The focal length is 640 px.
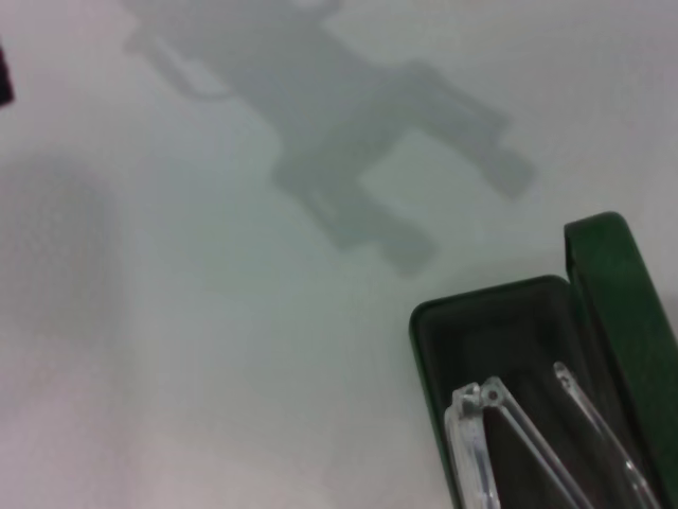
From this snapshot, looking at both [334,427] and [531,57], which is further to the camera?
[531,57]

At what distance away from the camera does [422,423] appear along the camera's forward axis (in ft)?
0.822

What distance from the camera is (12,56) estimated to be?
31.3 cm

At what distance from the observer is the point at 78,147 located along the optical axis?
11.63 inches

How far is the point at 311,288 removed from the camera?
27.0 centimetres

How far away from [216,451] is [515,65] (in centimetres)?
21.9

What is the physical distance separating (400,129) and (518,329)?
0.106 meters

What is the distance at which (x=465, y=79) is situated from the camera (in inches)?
12.00

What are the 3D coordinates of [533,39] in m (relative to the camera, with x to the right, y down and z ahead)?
(0.090, -0.105, 0.312)

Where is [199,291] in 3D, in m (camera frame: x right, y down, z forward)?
(-0.062, 0.014, 0.271)

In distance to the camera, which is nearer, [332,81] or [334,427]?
[334,427]

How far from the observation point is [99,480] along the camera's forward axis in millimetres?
245

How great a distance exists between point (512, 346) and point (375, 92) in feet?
0.440

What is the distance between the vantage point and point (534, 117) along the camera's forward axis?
297mm

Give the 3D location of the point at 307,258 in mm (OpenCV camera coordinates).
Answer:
(-16, 1, 275)

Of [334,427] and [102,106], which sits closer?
[334,427]

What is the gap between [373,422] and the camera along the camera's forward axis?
0.823ft

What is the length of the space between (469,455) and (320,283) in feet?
0.296

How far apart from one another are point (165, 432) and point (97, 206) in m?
0.104

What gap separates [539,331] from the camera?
250 mm

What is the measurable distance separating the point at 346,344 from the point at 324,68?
13.4 centimetres
